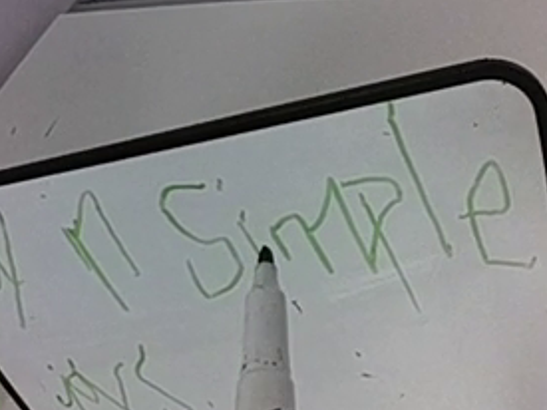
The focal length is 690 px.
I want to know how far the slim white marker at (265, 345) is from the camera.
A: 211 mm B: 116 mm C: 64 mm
B
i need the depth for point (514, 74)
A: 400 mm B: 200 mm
B
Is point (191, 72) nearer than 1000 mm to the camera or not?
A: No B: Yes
B
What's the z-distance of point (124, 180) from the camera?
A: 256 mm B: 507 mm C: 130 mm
A
